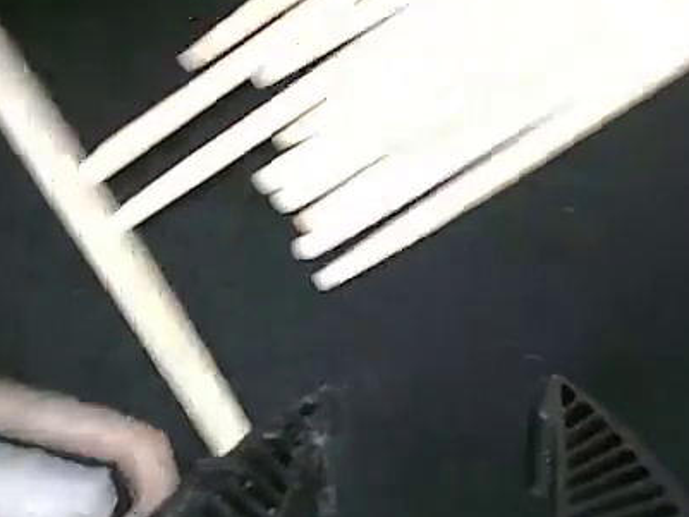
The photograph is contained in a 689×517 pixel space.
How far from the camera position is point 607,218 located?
0.199 meters

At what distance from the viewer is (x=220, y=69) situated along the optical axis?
7.21 inches

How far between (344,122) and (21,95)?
7.2 centimetres

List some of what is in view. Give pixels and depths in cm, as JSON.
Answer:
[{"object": "single chopstick", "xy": [85, 217], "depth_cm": 19.3}]

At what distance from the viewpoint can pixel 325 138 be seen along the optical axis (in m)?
0.187

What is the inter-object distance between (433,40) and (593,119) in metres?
0.045

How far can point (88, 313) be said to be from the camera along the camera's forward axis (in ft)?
0.656

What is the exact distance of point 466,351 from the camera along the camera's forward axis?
0.205 metres

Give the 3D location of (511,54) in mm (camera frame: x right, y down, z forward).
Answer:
(40, -49, 187)

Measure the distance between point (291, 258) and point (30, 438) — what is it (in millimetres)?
84

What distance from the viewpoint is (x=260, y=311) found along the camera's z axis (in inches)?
7.83

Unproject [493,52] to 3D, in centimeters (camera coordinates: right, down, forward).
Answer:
(3.6, -4.9, 18.7)

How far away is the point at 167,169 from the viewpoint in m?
0.190

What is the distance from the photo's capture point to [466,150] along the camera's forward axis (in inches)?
7.56

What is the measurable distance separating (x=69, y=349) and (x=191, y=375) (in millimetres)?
31
